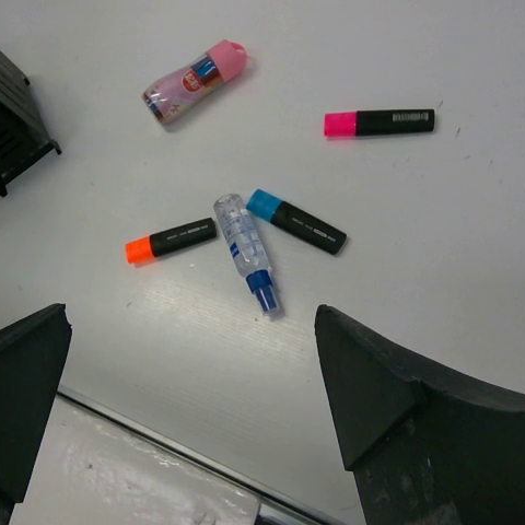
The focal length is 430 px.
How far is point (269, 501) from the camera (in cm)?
36.4
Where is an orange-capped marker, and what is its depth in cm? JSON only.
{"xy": [162, 243], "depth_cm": 46.7}
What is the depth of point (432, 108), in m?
0.413
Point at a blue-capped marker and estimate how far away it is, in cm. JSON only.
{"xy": [267, 207], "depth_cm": 43.6}
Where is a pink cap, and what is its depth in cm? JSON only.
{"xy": [228, 55], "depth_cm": 49.1}
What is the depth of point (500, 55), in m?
0.419
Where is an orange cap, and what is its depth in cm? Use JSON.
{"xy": [138, 251], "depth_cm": 47.6}
